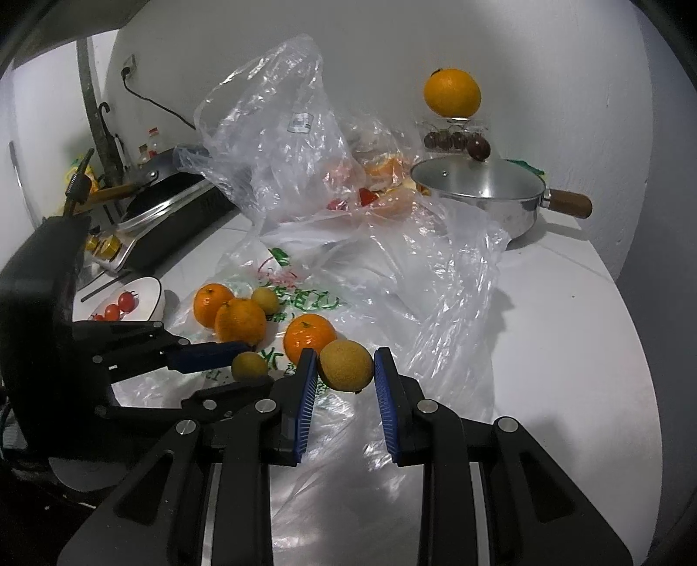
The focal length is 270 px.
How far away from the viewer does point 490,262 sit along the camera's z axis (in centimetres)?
12.5

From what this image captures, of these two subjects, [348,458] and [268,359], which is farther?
[268,359]

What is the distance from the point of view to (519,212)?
8.52 inches

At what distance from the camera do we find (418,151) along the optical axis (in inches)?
15.38

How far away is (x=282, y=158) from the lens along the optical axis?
1.046ft

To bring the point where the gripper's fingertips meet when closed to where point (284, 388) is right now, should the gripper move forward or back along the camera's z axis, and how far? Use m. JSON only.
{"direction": "back", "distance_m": 0.039}

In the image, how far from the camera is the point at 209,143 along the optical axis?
30.3 centimetres

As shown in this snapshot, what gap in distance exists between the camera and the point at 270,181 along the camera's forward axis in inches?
12.86

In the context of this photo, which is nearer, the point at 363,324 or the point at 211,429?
the point at 211,429

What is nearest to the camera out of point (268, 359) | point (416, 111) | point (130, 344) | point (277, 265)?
point (130, 344)

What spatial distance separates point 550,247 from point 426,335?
0.24m

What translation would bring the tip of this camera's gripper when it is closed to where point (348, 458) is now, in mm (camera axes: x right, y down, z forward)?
(1, 67, 6)

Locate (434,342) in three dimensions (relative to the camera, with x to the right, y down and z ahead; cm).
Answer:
(4.6, 3.0, 12.9)

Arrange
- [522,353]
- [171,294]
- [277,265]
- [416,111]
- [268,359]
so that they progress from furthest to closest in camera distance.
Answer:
[416,111] > [171,294] > [277,265] > [268,359] > [522,353]

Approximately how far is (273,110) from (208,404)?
340mm

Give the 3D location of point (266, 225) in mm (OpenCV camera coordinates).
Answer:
(-75, -57, 246)

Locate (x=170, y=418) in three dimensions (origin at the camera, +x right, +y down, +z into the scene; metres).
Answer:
(-0.081, 0.062, 0.093)

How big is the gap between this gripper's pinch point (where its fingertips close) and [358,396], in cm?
5.3

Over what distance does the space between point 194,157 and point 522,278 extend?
1.867 ft

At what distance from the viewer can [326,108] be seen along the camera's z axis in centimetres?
30.2

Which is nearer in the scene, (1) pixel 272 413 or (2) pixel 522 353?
(1) pixel 272 413

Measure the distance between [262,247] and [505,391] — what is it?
24.3 cm

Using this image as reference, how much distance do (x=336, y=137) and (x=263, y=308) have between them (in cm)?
23.4

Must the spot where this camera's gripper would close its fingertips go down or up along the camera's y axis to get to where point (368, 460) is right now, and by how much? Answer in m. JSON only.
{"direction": "down", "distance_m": 0.066}

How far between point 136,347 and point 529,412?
25.3 centimetres

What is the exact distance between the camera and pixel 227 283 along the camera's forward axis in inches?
10.52

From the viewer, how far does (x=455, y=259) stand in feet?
0.46
